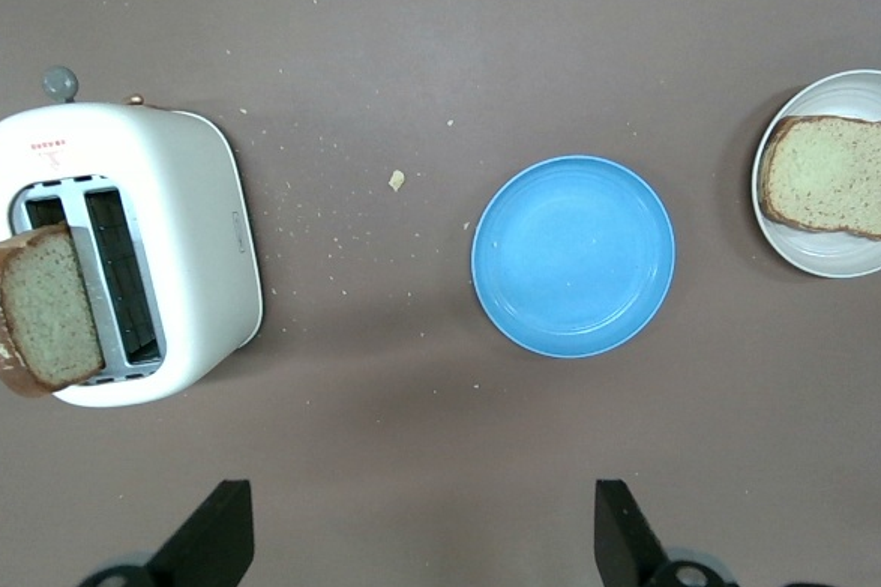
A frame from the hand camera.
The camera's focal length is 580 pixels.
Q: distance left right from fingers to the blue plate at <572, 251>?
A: 11.9 centimetres right.
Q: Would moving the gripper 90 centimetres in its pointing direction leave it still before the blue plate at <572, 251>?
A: no
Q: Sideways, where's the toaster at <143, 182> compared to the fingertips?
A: From here, 21.3 centimetres left.
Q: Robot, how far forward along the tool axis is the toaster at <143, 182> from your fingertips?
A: Something like 24.9 centimetres.
